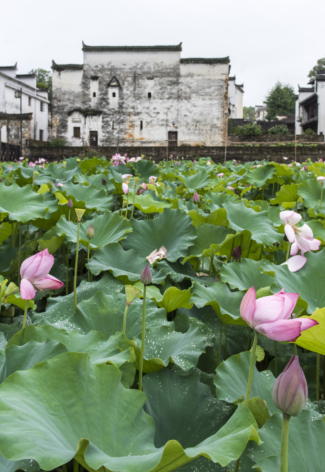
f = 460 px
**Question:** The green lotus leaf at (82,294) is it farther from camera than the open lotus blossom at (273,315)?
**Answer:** yes

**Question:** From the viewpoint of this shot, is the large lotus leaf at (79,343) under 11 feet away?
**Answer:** yes

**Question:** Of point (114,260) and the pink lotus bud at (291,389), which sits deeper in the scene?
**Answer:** point (114,260)

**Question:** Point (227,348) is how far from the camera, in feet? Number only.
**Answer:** 7

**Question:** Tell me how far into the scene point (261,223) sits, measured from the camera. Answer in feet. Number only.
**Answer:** 9

